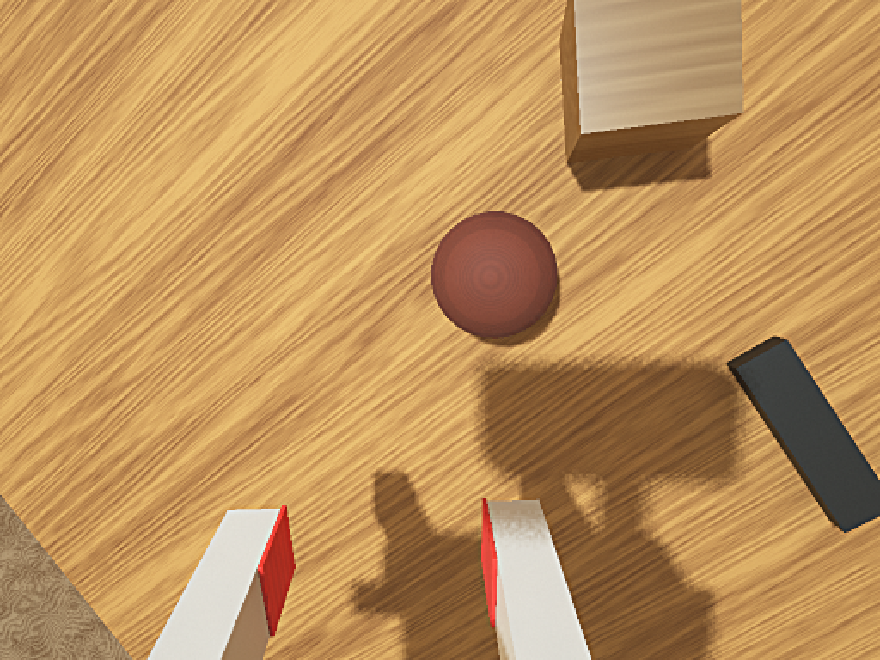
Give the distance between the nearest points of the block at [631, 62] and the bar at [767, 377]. Roughly 2.5 in.
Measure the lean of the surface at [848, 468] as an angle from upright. Roughly 90 degrees.
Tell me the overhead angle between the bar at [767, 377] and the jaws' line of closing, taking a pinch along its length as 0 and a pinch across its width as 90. Roughly 57 degrees.
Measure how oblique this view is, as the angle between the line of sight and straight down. Roughly 12 degrees.
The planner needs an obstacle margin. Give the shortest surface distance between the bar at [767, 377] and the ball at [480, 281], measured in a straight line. Roughly 2.4 in.
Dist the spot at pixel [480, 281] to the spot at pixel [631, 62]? Roughly 2.5 in.
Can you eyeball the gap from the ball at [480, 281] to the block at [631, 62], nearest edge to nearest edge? Roughly 0.9 in.
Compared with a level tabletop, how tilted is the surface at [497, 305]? Roughly 25 degrees.
